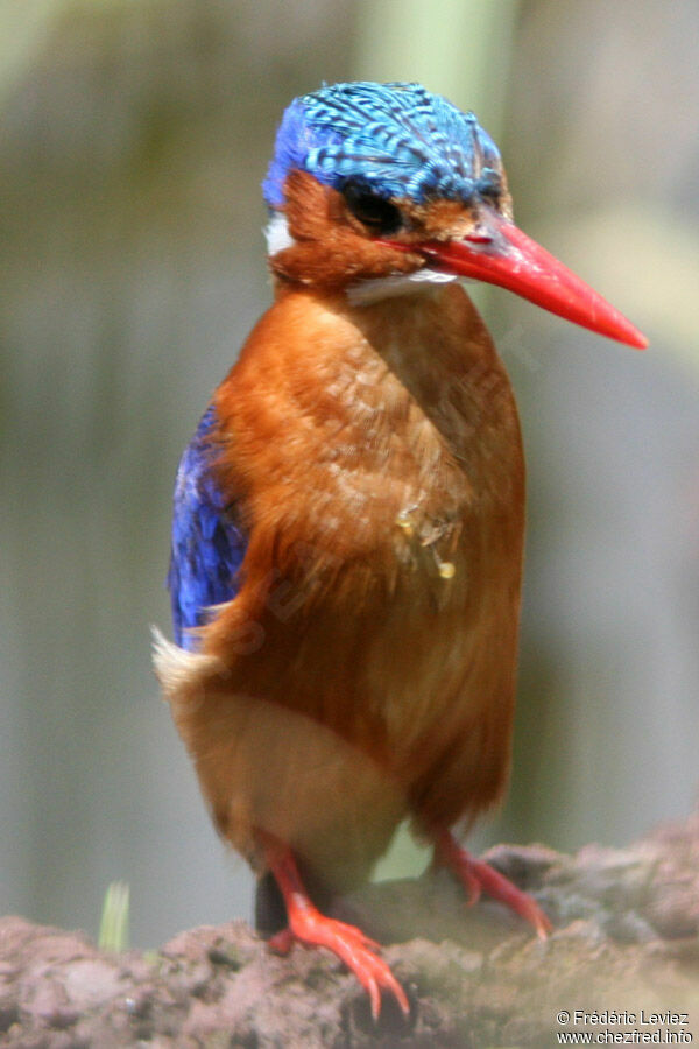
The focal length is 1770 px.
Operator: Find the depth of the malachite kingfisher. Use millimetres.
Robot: approximately 179 millimeters
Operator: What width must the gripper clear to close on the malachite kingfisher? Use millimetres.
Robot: approximately 35 millimeters
